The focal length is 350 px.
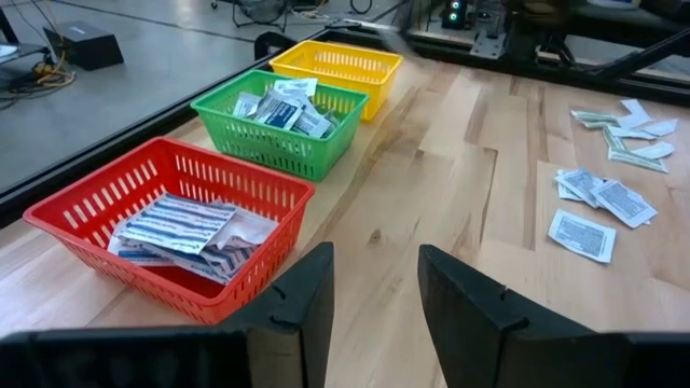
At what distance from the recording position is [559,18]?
566 millimetres

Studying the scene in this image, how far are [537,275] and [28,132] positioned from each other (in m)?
2.600

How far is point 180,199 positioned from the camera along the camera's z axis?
27.7 cm

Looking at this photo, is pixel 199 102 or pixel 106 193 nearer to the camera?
pixel 106 193

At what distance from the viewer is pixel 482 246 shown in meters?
0.295

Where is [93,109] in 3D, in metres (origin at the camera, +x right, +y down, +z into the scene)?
(-1.603, -0.554, 2.175)

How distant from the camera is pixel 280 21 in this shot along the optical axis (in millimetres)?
3588

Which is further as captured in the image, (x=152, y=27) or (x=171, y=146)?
(x=152, y=27)

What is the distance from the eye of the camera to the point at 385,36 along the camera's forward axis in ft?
2.324

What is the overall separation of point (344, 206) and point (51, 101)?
2.778m

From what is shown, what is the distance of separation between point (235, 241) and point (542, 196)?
0.298 metres

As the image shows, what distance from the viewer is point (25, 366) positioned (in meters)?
0.036

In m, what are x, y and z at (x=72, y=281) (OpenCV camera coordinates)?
(-0.197, 0.060, 0.247)

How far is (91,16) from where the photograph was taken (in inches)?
138.76

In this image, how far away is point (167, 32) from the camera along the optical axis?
135.22 inches

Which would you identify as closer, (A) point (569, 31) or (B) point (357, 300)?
(B) point (357, 300)

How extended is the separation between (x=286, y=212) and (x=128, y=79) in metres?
2.911

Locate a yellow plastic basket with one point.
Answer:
(378, 69)
